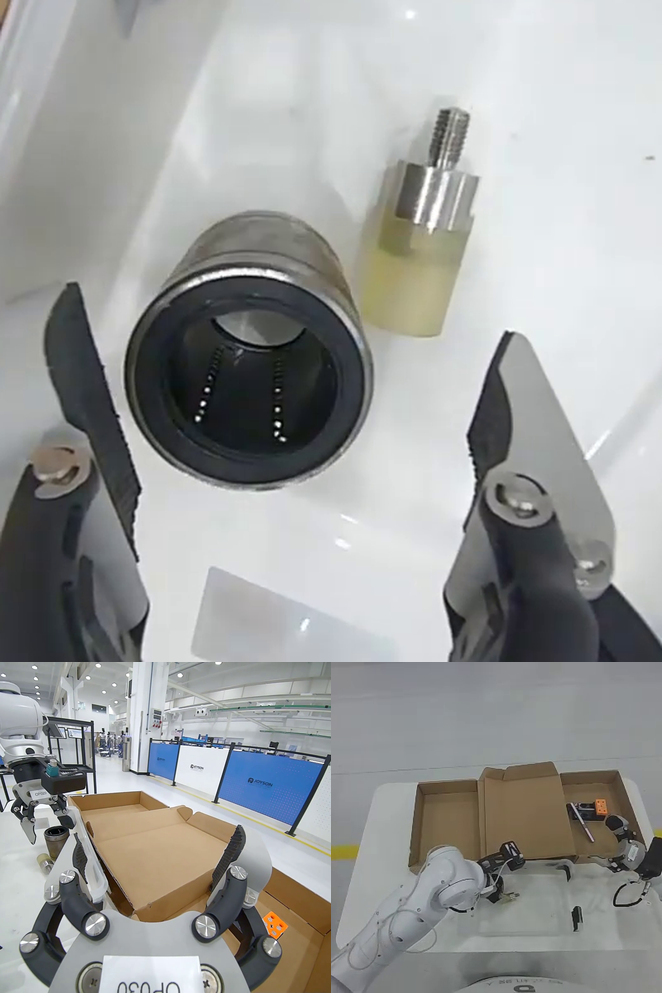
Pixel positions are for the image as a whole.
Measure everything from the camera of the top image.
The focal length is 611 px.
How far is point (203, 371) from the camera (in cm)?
13.5
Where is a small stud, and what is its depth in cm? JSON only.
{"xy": [420, 244], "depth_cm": 16.3}
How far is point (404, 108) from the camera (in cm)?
16.9
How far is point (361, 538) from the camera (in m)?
0.22
